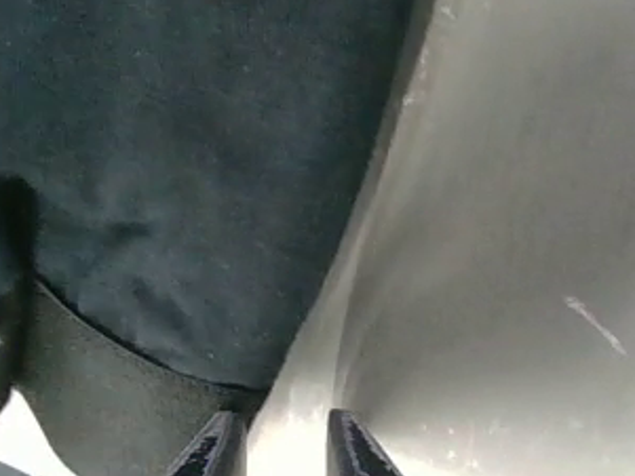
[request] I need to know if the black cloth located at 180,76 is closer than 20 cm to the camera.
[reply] Yes
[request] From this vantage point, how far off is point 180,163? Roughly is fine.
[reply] 13 cm
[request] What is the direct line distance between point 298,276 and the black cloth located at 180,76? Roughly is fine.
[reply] 4 cm
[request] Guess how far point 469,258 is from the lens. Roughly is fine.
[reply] 13 cm
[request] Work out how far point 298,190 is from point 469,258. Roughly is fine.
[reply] 3 cm
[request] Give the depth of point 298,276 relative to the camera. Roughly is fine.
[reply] 13 cm
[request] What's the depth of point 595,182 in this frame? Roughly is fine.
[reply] 11 cm
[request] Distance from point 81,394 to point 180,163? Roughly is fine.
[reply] 6 cm
